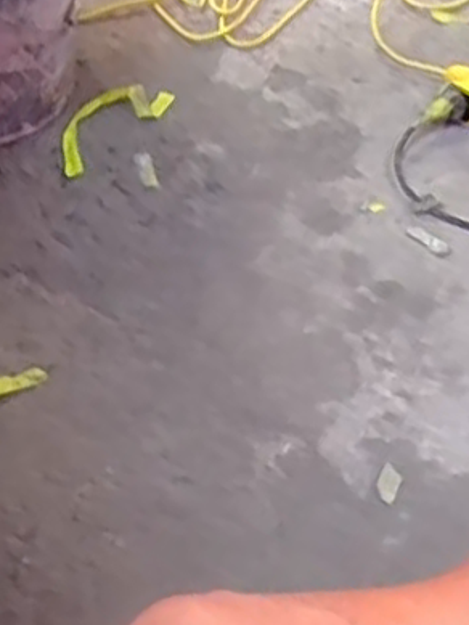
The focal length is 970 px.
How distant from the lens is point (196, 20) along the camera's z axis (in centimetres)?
125.3

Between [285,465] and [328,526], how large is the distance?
0.07 meters

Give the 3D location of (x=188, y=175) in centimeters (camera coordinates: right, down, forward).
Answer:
(-5.1, -14.9, 107.8)

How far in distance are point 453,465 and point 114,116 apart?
1.844 ft

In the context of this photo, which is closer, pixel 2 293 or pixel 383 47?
pixel 2 293

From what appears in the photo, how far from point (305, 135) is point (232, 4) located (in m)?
0.26

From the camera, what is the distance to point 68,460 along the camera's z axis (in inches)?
32.46

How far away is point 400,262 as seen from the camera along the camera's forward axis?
0.99 meters

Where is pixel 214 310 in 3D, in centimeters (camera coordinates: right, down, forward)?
(-2.0, -0.1, 94.7)

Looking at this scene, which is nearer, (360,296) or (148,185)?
(360,296)

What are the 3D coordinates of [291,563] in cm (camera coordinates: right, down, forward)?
(4.6, 20.3, 77.8)

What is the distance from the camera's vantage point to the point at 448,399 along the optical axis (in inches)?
34.80

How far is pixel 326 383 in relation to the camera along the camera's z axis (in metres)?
0.89

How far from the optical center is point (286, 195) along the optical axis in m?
1.05

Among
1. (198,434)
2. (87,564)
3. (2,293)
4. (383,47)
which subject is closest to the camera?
(87,564)

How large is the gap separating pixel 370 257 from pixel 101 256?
272mm

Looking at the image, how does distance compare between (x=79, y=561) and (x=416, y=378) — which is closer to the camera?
(x=79, y=561)

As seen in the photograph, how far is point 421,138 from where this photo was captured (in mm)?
1114

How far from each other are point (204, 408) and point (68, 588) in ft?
0.68

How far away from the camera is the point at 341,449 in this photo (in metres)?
0.85

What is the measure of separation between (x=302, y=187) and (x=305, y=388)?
0.884 ft

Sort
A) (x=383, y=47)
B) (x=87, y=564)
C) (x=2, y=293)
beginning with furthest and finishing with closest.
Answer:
(x=383, y=47), (x=2, y=293), (x=87, y=564)

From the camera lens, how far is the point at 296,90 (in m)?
1.17
